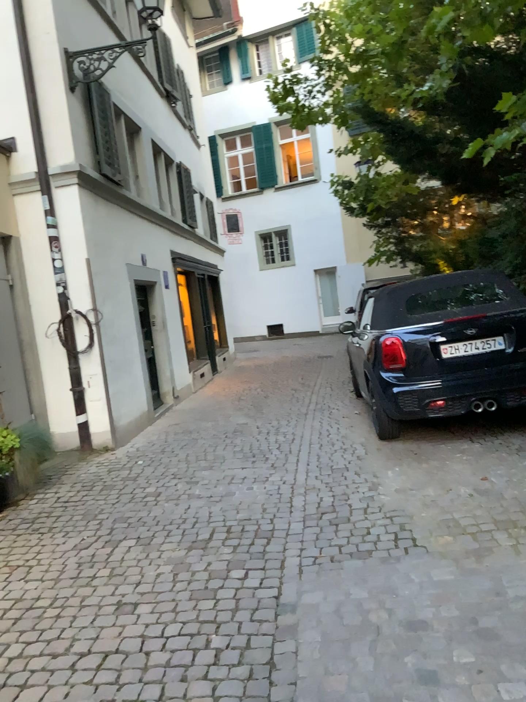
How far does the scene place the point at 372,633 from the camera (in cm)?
234

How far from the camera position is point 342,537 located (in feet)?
10.9

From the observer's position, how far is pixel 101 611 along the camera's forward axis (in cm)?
278

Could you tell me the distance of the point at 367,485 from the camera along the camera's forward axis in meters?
4.13

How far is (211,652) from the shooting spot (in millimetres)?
2375

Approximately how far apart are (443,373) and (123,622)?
10.9 feet

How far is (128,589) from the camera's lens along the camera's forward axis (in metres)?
2.97

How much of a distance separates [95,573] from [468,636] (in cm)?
196

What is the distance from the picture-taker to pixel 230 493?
14.2ft

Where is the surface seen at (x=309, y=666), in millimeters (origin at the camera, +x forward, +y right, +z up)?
(2205, 180, -1214)

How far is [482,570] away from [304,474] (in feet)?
6.53

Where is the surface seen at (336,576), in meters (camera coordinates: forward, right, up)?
(2.87, 0.37, -1.14)

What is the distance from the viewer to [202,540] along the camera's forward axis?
3.50 meters

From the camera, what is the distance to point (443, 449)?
4.66 metres

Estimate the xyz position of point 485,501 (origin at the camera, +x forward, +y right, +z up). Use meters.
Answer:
(3.52, 1.34, -0.95)
